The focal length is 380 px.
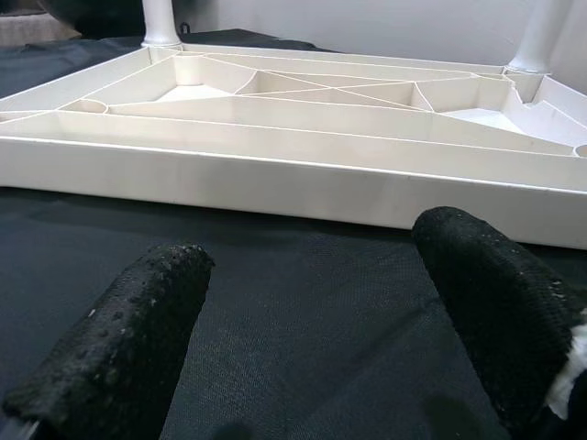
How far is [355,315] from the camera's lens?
0.164 meters

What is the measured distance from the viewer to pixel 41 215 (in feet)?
0.696

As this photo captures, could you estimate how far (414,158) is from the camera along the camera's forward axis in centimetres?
19.4

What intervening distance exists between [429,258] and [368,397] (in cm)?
6.7

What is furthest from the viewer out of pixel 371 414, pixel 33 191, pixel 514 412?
pixel 33 191

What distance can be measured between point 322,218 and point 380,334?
0.069m

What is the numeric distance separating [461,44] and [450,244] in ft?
1.798

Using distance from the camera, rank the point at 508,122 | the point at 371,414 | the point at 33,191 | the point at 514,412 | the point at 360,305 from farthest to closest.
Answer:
the point at 508,122 → the point at 33,191 → the point at 360,305 → the point at 371,414 → the point at 514,412

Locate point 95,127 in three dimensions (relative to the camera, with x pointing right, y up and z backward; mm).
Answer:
(-117, 54, -219)

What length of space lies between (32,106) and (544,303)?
1.057ft

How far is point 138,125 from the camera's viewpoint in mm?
214

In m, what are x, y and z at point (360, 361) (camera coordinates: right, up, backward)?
(0.026, -0.057, -0.146)

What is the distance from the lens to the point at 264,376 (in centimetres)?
14.0

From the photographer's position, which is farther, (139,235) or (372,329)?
(139,235)

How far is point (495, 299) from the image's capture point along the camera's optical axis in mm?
70

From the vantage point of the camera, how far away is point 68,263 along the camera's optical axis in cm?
18.4

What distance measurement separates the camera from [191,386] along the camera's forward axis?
13.6 cm

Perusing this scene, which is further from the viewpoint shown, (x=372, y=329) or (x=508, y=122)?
(x=508, y=122)

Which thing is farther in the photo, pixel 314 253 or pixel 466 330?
pixel 314 253

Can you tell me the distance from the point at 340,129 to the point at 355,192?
3.22 inches

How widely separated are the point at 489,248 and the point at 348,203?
11.1 cm

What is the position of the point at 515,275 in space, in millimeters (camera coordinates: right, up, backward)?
(40, -10, -67)

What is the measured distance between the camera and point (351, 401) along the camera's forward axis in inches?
5.25
